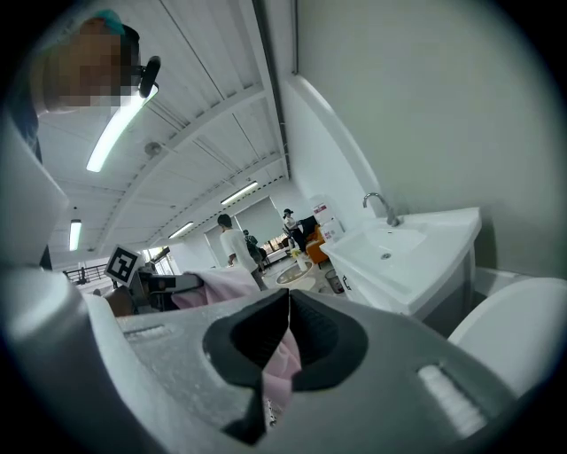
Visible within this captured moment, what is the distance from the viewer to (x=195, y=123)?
52.72 inches

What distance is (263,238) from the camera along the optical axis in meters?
5.11

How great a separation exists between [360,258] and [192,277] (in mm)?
1027

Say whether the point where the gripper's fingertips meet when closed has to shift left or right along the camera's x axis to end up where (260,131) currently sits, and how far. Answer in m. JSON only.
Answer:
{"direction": "left", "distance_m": 0.491}

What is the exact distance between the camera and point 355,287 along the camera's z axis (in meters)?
0.69

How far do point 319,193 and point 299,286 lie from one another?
1.63 m

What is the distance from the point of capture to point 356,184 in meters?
1.09

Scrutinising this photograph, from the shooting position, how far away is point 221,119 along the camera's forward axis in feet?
4.62

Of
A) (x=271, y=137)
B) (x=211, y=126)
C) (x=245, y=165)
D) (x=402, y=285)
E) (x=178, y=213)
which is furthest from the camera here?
(x=178, y=213)

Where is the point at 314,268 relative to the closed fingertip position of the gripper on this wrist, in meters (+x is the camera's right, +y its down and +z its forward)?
(0.622, 0.926, 2.663)

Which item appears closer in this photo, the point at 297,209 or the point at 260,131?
the point at 260,131

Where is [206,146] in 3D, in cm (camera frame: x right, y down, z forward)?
(-138.5, -132.5, 195.3)

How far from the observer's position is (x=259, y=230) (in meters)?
5.12

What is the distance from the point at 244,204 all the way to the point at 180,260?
146.95 inches

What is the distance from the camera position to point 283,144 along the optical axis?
276.5 cm

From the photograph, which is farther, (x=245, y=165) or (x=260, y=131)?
(x=245, y=165)

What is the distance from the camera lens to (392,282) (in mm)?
342

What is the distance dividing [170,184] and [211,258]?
3.49m

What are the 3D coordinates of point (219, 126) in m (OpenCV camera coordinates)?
(-1.047, -1.505, 1.698)

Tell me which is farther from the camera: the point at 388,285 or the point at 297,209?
the point at 297,209

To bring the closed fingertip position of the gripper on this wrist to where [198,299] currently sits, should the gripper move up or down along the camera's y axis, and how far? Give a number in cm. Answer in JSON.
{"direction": "down", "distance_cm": 9.5}

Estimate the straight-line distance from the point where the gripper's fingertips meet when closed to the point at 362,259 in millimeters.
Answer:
985

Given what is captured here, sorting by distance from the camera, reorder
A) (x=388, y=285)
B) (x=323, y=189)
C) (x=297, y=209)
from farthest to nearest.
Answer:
(x=297, y=209), (x=323, y=189), (x=388, y=285)

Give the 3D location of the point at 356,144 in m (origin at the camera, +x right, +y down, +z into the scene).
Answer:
(0.622, -0.690, 1.012)

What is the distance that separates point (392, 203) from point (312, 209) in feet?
4.12

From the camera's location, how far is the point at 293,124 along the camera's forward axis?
1.74 metres

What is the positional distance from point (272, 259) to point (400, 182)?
489.0cm
